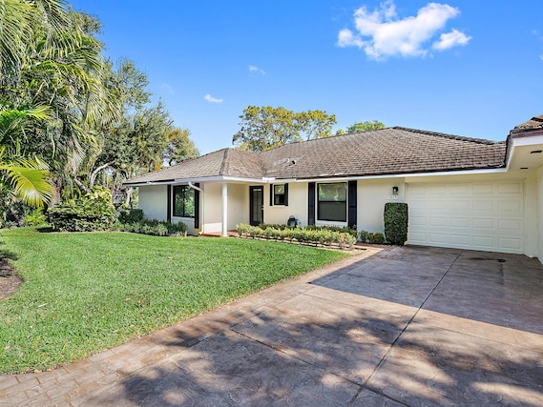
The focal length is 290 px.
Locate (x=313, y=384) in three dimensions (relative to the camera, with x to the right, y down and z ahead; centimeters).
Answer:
(39, 170, 278)

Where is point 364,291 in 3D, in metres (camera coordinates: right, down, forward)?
(1.75, 1.67, 5.65)

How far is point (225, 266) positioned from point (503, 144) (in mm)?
10303

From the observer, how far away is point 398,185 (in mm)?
11254

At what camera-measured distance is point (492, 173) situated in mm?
9500

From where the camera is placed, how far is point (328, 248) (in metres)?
10.4

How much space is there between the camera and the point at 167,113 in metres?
22.1

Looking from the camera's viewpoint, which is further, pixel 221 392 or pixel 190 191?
pixel 190 191

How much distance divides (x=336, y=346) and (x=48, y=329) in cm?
369

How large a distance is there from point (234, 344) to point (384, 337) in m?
1.87

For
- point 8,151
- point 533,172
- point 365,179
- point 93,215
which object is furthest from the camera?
point 93,215

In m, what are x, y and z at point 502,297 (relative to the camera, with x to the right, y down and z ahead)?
(4.02, 1.65, 5.28)

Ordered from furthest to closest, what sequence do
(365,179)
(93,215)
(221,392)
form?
(93,215)
(365,179)
(221,392)

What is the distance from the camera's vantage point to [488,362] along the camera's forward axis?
319cm

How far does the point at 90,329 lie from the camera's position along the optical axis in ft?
12.4

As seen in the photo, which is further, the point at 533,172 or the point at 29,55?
the point at 533,172

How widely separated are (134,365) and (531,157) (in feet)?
27.2

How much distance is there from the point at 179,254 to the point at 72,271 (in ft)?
9.35

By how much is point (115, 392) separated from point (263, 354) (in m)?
1.50

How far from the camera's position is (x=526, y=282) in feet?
20.5

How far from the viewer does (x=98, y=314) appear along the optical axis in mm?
4272

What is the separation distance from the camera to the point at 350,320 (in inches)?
168

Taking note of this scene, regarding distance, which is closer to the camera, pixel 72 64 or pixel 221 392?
pixel 221 392
